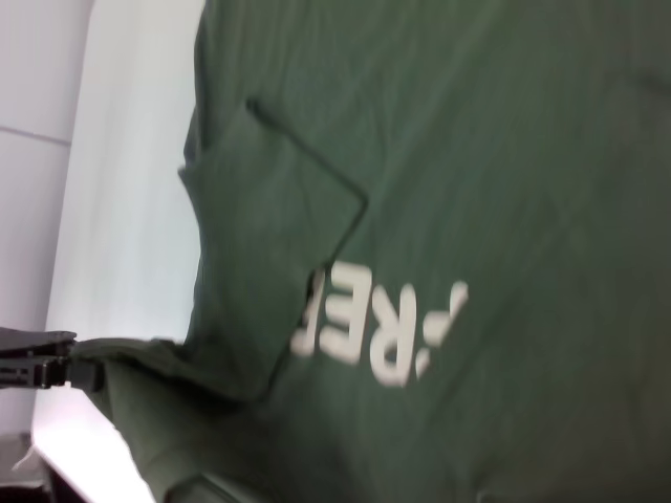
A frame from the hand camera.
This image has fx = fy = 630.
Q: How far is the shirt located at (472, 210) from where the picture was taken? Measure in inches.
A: 12.5 in
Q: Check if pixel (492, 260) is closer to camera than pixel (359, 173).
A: yes
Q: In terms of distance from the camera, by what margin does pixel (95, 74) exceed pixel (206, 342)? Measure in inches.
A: 13.3 in
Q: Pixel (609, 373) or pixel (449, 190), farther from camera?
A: pixel (449, 190)
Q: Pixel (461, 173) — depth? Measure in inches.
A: 12.8 in
